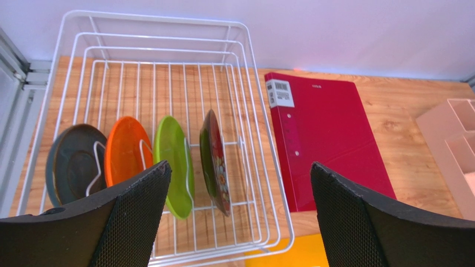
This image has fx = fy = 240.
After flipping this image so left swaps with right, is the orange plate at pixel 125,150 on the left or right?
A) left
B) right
B
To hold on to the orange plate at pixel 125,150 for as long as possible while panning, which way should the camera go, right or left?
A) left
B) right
A
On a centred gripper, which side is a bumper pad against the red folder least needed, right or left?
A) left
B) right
A
